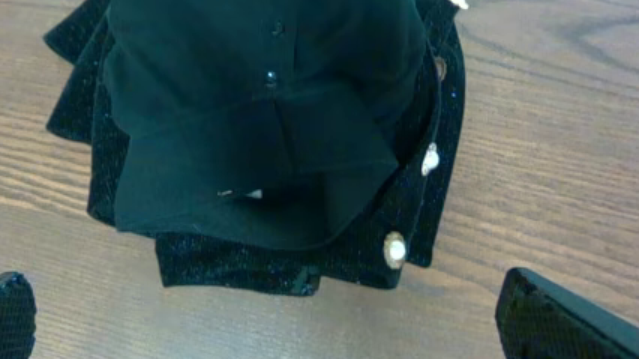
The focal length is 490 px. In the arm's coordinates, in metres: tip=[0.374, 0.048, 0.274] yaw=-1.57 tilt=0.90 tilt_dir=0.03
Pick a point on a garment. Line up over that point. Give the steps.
Garment: pixel (320, 17)
Going straight down, the gripper lands at: (264, 335)
Gap right in the picture ≈ 0.040 m
Gap up in the picture ≈ 0.210 m
Picture right, in the arm's axes = (cos(yaw), sin(yaw)) = (cos(-1.57), sin(-1.57)) = (0.001, -1.000)
Picture up, in the arm's axes = (-sin(yaw), cos(yaw)) = (1.000, 0.001)
Move = gap right × picture right + gap up × picture up = 0.040 × (0.001, -1.000) + 0.210 × (1.000, 0.001) = (0.210, -0.040) m
Target = tip + move = (0.374, 0.048) + (0.210, -0.040) = (0.584, 0.008) m
Distance to move = √(0.210² + (-0.040)²) = 0.214 m
Already lined up (within 0.02 m)? 0.214 ≥ 0.02, so no
